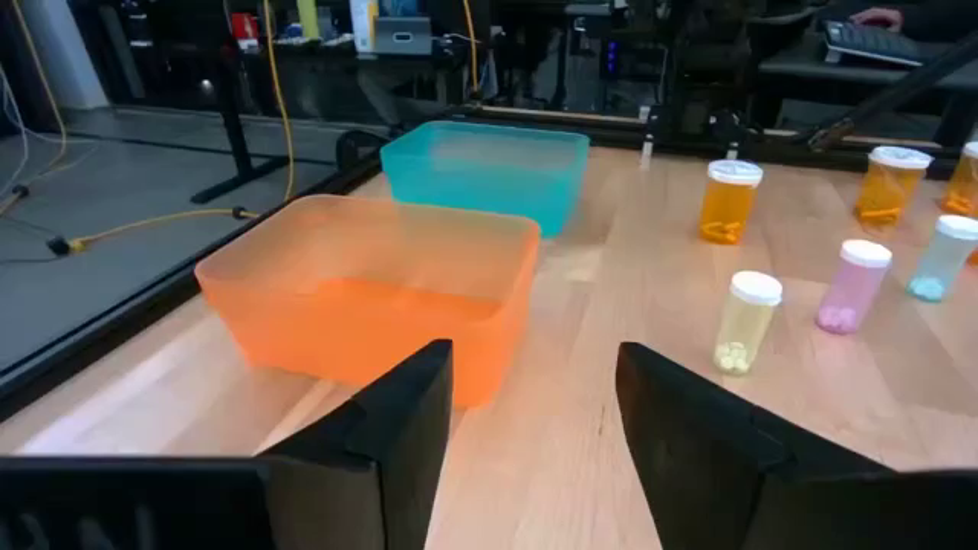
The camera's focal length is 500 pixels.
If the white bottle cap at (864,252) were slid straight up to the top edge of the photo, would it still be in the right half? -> yes
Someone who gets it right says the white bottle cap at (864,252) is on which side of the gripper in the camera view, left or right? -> right
